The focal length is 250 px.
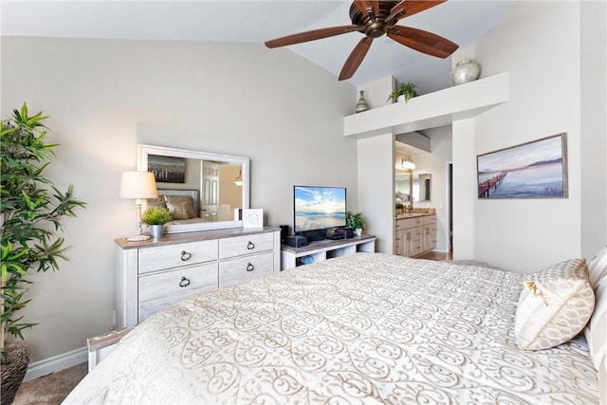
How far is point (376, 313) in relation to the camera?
3.30 feet

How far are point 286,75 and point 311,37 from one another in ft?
5.51

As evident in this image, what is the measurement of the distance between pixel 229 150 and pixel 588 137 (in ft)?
9.94

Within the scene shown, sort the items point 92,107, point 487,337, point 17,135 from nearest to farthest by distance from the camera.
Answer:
point 487,337, point 17,135, point 92,107

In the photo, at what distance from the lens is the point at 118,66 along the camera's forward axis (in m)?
2.10

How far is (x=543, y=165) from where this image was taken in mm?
2162

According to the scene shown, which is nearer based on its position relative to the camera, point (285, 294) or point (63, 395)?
point (285, 294)

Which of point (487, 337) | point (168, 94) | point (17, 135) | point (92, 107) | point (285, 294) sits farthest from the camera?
point (168, 94)

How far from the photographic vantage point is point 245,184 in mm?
2871

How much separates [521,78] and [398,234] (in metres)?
2.90

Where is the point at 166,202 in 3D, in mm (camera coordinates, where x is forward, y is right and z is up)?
(2330, -1270, 0)

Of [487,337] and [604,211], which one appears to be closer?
[487,337]

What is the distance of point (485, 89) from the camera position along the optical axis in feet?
8.78

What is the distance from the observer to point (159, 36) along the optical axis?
88.2 inches

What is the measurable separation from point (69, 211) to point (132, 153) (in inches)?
25.0

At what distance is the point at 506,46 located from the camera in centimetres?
256

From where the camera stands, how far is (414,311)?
1018 mm

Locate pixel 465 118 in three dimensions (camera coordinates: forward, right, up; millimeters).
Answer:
(3109, 2000, 1044)

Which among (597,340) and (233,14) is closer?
(597,340)

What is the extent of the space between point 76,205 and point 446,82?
4976 millimetres

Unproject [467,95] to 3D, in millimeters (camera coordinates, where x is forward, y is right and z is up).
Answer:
(2805, 1825, 1196)

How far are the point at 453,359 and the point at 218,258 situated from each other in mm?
1895

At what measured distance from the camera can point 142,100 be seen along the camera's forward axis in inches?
87.1
